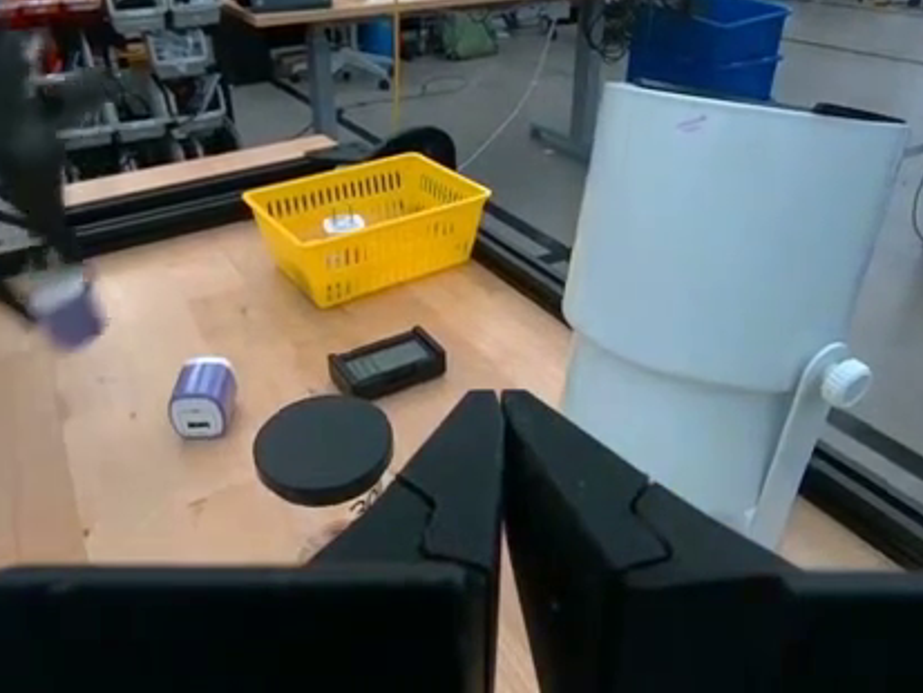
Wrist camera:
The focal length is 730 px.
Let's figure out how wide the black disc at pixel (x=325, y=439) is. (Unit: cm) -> Maybe 4.7 centimetres.
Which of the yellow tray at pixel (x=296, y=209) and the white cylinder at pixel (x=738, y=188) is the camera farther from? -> The yellow tray lies farther out.
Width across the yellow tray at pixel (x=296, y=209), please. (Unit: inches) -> Maybe 6.2 inches.
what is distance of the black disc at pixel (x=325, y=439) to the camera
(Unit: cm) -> Depth: 24.5 centimetres.
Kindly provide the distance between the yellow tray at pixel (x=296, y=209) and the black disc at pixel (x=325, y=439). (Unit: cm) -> Best guess: 35.2 centimetres.
